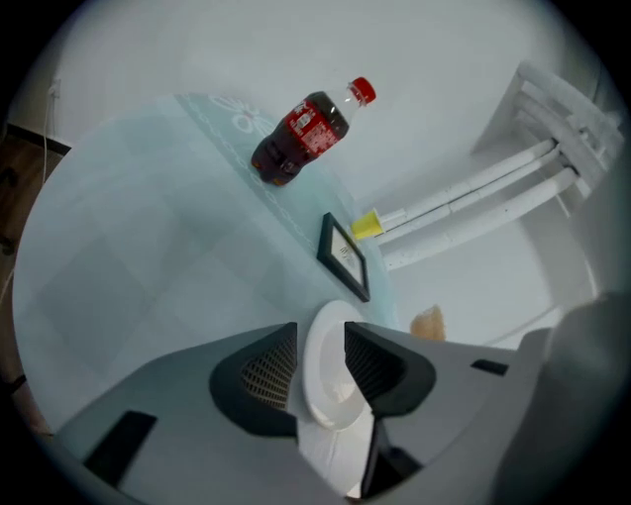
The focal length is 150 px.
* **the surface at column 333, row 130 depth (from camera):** 12.8 cm
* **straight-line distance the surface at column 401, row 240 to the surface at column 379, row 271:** 26.9 cm
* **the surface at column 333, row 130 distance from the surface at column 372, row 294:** 33.7 cm
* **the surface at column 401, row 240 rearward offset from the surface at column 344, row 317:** 45.5 cm
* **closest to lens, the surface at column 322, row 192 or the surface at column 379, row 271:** the surface at column 322, row 192
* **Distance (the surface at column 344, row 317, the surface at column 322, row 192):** 26.5 cm
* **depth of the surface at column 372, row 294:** 34.4 cm
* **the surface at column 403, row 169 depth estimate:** 72.9 cm
